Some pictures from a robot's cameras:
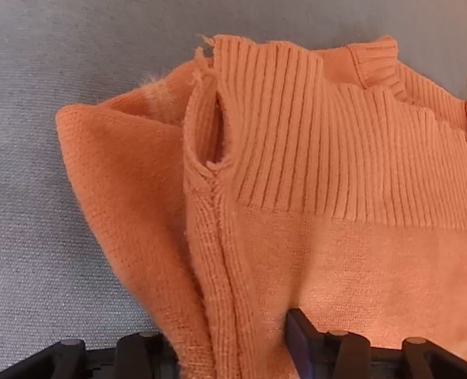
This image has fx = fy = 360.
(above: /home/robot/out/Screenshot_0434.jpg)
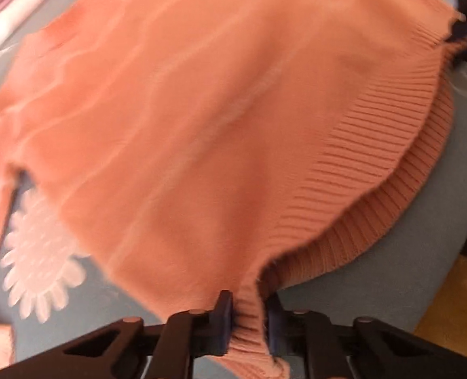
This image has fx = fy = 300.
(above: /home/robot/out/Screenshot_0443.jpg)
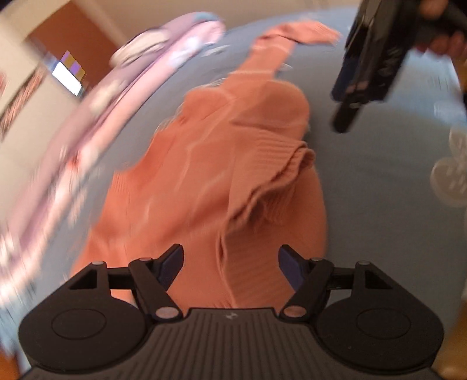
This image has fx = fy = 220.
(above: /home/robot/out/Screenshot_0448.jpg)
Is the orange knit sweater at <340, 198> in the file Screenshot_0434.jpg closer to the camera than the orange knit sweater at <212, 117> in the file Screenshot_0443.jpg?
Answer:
Yes.
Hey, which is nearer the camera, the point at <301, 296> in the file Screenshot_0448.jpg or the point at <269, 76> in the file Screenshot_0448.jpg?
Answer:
point at <301, 296> in the file Screenshot_0448.jpg
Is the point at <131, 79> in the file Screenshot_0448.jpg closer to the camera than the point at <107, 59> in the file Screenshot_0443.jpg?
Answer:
No.
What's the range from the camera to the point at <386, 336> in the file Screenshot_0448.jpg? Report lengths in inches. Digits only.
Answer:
1.6
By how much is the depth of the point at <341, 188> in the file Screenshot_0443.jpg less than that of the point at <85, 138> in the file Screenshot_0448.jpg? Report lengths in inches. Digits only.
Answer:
20.0
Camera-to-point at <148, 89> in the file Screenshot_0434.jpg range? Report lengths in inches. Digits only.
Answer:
6.1
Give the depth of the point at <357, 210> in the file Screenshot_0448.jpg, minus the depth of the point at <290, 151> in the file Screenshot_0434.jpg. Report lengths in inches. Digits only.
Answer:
1.3
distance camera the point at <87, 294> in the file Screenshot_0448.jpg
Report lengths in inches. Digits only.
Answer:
2.3
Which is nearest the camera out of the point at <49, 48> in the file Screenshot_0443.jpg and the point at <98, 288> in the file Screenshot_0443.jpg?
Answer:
point at <98, 288> in the file Screenshot_0443.jpg
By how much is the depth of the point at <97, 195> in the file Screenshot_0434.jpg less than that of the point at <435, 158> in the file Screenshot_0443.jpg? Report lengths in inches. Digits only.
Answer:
1.4
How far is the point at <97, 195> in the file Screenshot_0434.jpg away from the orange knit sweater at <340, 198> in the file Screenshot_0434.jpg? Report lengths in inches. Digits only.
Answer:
4.4
